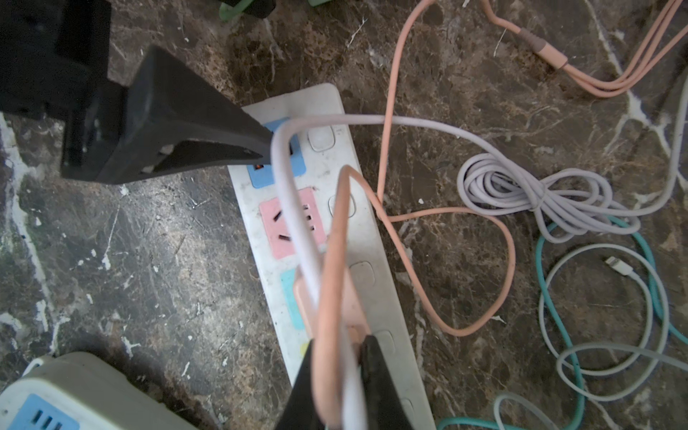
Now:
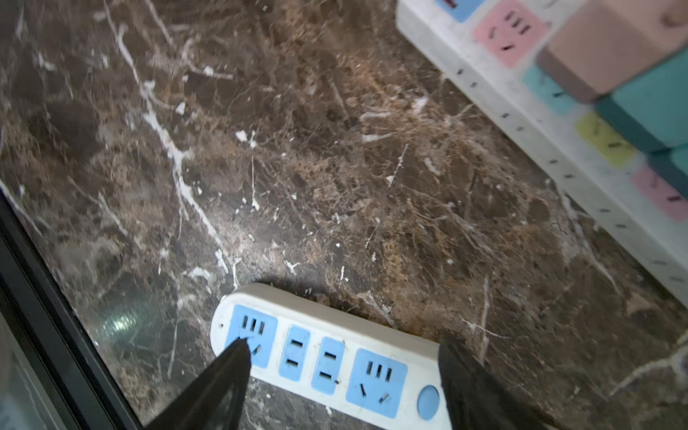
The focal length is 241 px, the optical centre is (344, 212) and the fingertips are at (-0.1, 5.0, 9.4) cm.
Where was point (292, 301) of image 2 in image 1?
[104, 401]
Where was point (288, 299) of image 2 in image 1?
[101, 396]
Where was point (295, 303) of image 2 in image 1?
[106, 404]
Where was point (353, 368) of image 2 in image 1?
out of view
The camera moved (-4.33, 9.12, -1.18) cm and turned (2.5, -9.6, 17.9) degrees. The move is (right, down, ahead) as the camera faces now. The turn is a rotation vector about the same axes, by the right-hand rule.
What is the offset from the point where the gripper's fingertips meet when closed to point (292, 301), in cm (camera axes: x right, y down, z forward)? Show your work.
In image 1: (104, 401)
Lens distortion: small
Corrected for the turn = (104, 401) rotated by (-2.5, 9.6, -17.9) degrees = (227, 449)
Disparity in y = 449 − 301 = 148 px
Pixels from centre = 449 − 212 = 237 px
Depth = (focal length × move down − pixels from centre × move ahead) ÷ disparity = (241 × 9.12 − 237 × (-1.18)) ÷ 148 = (2197.92 − (-279.66)) ÷ 148 = 2477.58 ÷ 148 = 16.7 cm
Right of the camera ≈ -3.6 cm
Down from the camera ≈ 5.8 cm
From the fingertips = (right, down, depth) − fingertips = (-3.6, 5.8, 16.7) − (-0.1, 5.0, 9.4) = (-3.5, 0.8, 7.3) cm
Would the fingertips close on that exact spot? no
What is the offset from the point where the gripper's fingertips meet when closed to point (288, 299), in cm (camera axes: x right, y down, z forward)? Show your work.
In image 1: (101, 396)
Lens distortion: small
Corrected for the turn = (101, 396) rotated by (-2.5, 9.6, -17.9) degrees = (224, 445)
Disparity in y = 445 − 299 = 146 px
Pixels from centre = 445 − 212 = 233 px
Depth = (focal length × move down − pixels from centre × move ahead) ÷ disparity = (241 × 9.12 − 233 × (-1.18)) ÷ 146 = (2197.92 − (-274.94)) ÷ 146 = 2472.86 ÷ 146 = 16.9 cm
Right of the camera ≈ -3.9 cm
Down from the camera ≈ 5.8 cm
From the fingertips = (right, down, depth) − fingertips = (-3.9, 5.8, 16.9) − (-0.1, 5.0, 9.4) = (-3.8, 0.8, 7.5) cm
Would the fingertips close on that exact spot? no
